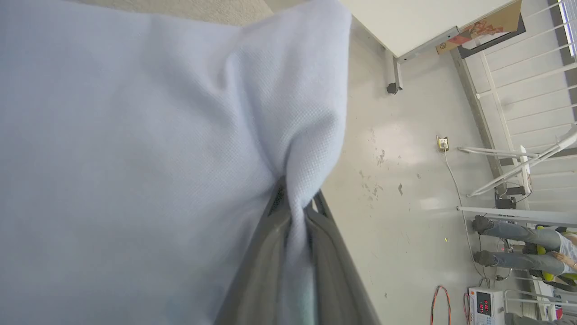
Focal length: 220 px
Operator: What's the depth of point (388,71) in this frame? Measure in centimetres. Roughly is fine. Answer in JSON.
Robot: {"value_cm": 116}
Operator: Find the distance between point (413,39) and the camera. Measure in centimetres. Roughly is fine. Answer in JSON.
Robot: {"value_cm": 93}
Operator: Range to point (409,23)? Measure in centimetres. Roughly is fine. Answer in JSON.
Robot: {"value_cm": 86}
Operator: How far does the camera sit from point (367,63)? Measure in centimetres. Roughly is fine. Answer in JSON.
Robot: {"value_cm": 106}
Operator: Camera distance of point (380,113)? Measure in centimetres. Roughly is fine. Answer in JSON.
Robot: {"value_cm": 103}
